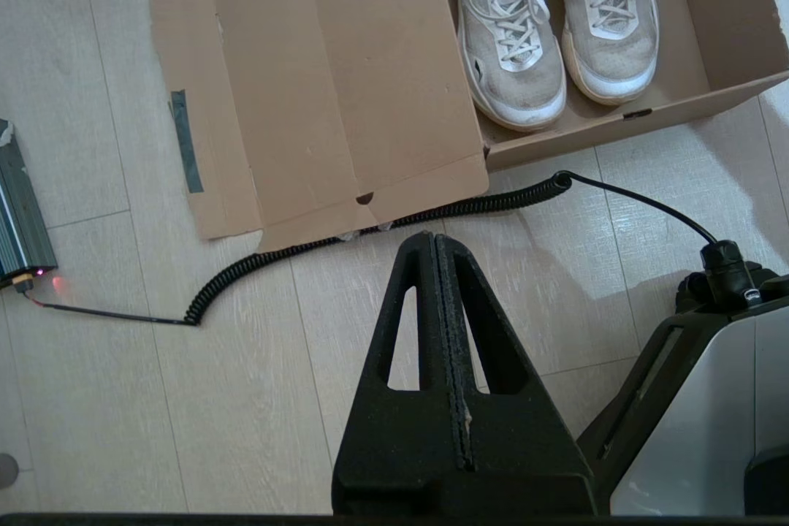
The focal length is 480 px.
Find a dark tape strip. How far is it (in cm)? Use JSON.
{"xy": [178, 99], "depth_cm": 67.0}
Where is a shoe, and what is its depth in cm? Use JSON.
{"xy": [611, 26], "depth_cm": 54.3}
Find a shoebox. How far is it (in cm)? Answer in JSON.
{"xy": [337, 139], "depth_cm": 60.0}
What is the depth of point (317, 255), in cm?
65.1
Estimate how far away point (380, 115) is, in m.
0.567
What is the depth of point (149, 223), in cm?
67.6
